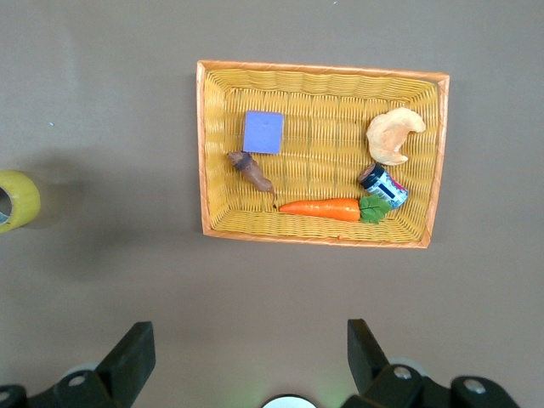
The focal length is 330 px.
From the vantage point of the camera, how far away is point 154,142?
596mm

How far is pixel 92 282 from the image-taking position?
0.657 metres

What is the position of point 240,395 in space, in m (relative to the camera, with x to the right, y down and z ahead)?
(-0.073, 0.411, 0.705)

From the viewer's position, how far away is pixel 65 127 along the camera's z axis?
594 mm

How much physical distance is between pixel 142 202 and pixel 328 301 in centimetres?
40.9

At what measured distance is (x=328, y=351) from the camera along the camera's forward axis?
67.8 centimetres

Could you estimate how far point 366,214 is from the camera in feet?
1.898

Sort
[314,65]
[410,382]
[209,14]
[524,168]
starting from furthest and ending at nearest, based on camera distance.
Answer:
[524,168] → [209,14] → [314,65] → [410,382]

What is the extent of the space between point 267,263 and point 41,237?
447mm

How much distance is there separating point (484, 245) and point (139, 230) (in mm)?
660

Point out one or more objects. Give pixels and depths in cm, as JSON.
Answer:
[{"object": "yellow basket", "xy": [212, 153], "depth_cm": 55.2}]

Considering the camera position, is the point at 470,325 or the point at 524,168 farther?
the point at 470,325

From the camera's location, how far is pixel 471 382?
9.7 centimetres

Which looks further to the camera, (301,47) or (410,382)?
(301,47)

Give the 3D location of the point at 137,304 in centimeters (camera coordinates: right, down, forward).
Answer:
(-27.8, 20.2, 66.5)

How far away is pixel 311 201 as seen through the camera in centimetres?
60.1

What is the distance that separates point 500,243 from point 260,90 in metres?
0.531

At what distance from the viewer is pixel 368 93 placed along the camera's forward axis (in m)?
0.550
